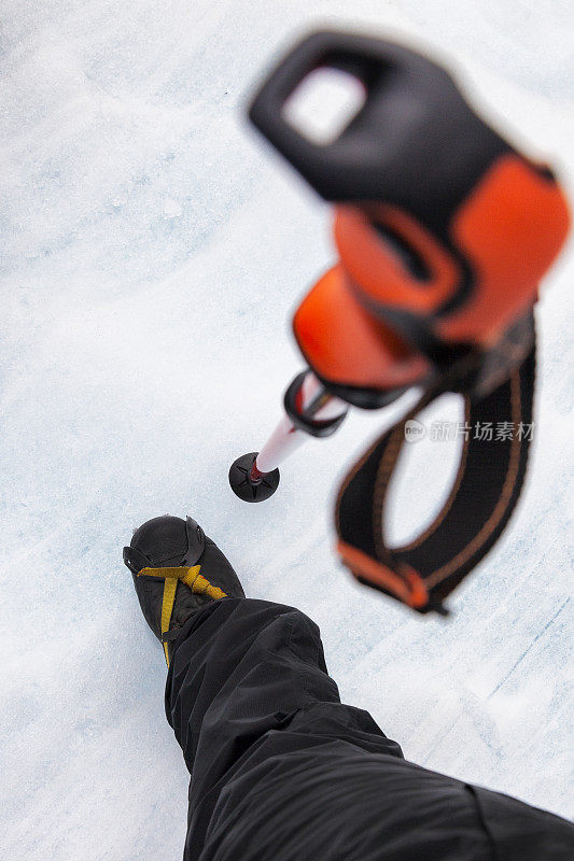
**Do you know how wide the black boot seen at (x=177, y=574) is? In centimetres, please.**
10.9 cm.

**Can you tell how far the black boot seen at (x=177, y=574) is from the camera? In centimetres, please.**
96.7 cm.

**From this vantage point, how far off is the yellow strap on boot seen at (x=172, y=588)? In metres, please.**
0.959 m.

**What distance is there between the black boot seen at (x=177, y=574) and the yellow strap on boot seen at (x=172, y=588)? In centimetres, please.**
1.7 cm.

